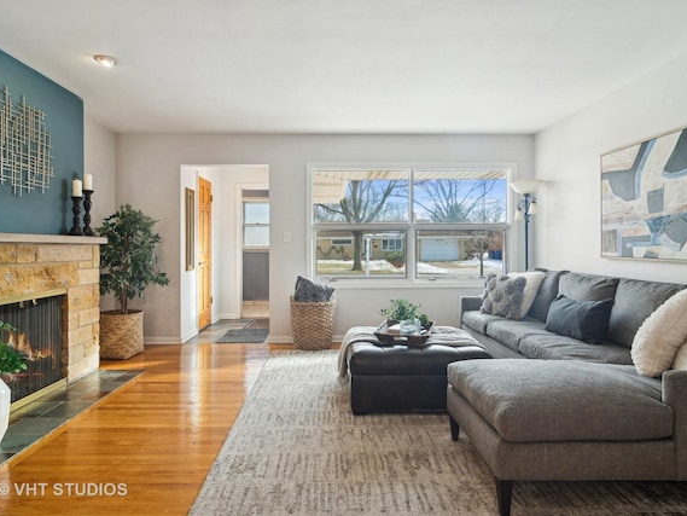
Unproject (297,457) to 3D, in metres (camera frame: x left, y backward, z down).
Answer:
(0.24, -2.40, 1.03)

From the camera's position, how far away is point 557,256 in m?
4.91

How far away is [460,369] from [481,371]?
0.59ft

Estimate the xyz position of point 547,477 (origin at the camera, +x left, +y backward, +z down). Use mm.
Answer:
(-813, -1847, 875)

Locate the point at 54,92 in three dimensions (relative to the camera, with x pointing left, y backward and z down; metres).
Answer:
(2.30, -3.68, -1.32)

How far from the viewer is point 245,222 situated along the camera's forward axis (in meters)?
8.02

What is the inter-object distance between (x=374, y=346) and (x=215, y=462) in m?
1.28

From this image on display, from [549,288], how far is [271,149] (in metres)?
3.30

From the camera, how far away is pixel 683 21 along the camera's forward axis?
8.83 feet

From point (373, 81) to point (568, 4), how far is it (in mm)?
1497

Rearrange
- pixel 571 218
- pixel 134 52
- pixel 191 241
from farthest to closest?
pixel 191 241, pixel 571 218, pixel 134 52

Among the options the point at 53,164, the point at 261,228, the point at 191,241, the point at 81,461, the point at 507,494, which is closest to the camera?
the point at 507,494

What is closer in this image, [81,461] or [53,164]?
[81,461]

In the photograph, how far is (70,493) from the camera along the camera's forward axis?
2069mm

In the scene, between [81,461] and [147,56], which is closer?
[81,461]

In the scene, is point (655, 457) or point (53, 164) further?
point (53, 164)

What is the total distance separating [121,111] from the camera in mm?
4460

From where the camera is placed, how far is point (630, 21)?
2690 mm

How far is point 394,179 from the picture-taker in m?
5.47

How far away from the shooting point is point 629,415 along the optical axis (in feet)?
6.12

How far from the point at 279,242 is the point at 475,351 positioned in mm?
2892

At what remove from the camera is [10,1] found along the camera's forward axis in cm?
246

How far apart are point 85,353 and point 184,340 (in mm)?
1454
